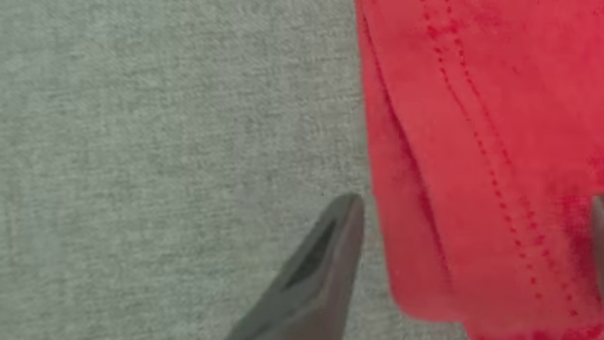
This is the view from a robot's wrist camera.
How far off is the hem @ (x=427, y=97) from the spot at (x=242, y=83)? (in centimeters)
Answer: 3.9 cm.
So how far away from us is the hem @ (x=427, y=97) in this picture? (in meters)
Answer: 0.113 m.
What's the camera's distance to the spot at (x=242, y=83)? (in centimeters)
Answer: 12.6 cm.
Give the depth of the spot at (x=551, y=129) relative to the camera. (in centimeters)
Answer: 10.7 cm.
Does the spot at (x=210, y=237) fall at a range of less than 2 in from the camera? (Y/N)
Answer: N.
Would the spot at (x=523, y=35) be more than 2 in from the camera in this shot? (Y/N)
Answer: Y.
